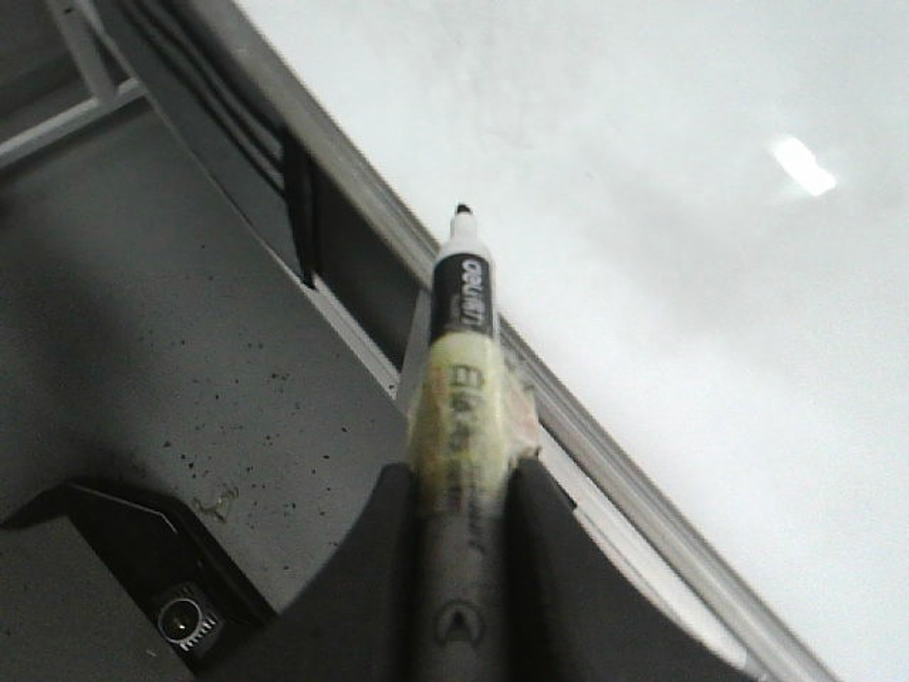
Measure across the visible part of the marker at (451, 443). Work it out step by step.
Real size: about 1.6 cm
Opposite edges: (409, 444), (507, 442)
Size in pixels = sqrt((507 - 409)^2 + (444 - 442)^2) = 98 px
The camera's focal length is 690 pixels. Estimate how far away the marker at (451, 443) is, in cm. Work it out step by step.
Depth = focal length * real size / size in pixels = 690 * 1.6 / 98 = 11.3 cm
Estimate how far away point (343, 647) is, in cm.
6.6
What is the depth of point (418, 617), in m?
0.090
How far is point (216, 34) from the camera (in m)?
0.339
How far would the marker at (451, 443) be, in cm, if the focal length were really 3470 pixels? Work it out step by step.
Depth = focal length * real size / size in pixels = 3470 * 1.6 / 98 = 56.7 cm
